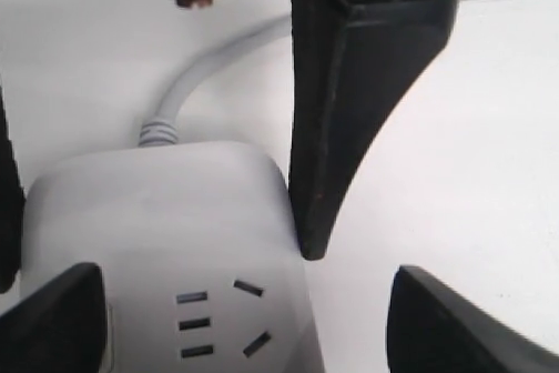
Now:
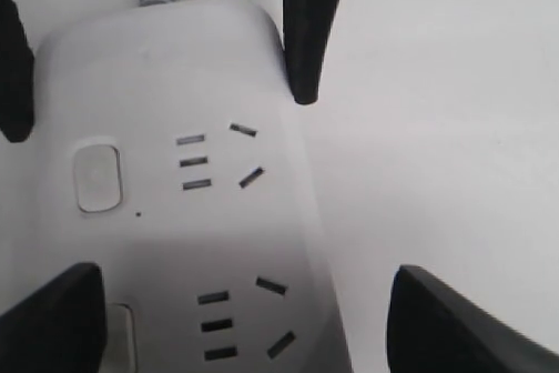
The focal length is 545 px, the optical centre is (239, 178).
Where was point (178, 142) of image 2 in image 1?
[176, 303]
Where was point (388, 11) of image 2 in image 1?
[391, 152]
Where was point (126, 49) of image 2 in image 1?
[125, 195]
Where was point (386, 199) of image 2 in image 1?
hidden
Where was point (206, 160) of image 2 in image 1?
[207, 325]
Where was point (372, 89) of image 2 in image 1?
[376, 234]
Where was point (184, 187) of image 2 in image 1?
[181, 357]
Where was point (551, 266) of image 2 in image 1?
out of view
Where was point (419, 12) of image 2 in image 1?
[422, 154]
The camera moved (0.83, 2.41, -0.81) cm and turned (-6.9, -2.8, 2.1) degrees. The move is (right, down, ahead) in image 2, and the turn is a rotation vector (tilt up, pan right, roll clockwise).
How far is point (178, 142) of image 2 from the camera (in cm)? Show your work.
In image 1: (176, 303)
Lens distortion: small
With the camera's turn undone = (176, 303) rotated by (6.9, 2.8, -2.1) degrees = (207, 237)
Shift in y = 237 − 142 = 95 px
Pixels from centre = 237 − 178 = 59 px
Depth = (focal length × move down − pixels from centre × move ahead) ÷ shift = (545 × 2.41 − 59 × (-0.81)) ÷ 95 = (1313.45 − (-47.79)) ÷ 95 = 1361.24 ÷ 95 = 14.3 cm
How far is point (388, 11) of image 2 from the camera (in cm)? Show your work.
In image 1: (391, 152)
Lens distortion: small
With the camera's turn undone = (391, 152) rotated by (6.9, 2.8, -2.1) degrees = (420, 78)
Shift in y = 78 − 11 = 67 px
Pixels from centre = 78 − 178 = -100 px
Depth = (focal length × move down − pixels from centre × move ahead) ÷ shift = (545 × 2.41 − (-100) × (-0.81)) ÷ 67 = (1313.45 − 81) ÷ 67 = 1232.45 ÷ 67 = 18.4 cm
